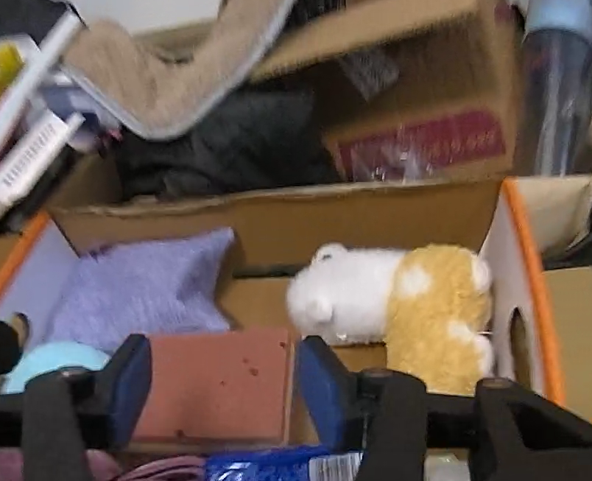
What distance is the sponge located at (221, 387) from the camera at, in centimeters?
28.7 centimeters
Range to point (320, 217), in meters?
0.360 meters
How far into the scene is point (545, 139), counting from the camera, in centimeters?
42.3 centimeters
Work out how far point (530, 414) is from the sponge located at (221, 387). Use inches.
8.8 inches
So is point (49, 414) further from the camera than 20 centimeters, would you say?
no
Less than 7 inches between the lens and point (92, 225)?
no
